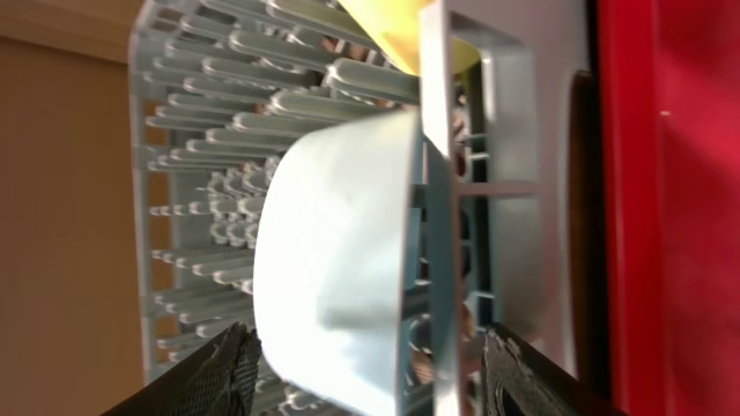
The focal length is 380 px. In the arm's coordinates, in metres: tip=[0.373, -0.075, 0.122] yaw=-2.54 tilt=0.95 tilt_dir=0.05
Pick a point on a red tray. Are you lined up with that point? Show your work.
Red tray: at (682, 208)
Spot straight below the gripper: (433, 321)
Offset right in the image ≈ 0.040 m
Offset up in the image ≈ 0.034 m
Image right, in the arm's axes = (cos(yaw), sin(yaw)) = (cos(-2.54), sin(-2.54)) = (-0.824, -0.566)
Image up, in the arm's axes = (-sin(yaw), cos(yaw)) = (0.566, -0.824)
Move = offset right × image right + offset up × image up = 0.040 × (-0.824, -0.566) + 0.034 × (0.566, -0.824) = (-0.014, -0.051) m
New position = tip + move = (0.373, -0.075) + (-0.014, -0.051) = (0.359, -0.126) m
Length of the move = √((-0.014)² + (-0.051)²) = 0.053 m
Lined up (within 0.02 m)? 0.053 ≥ 0.02, so no
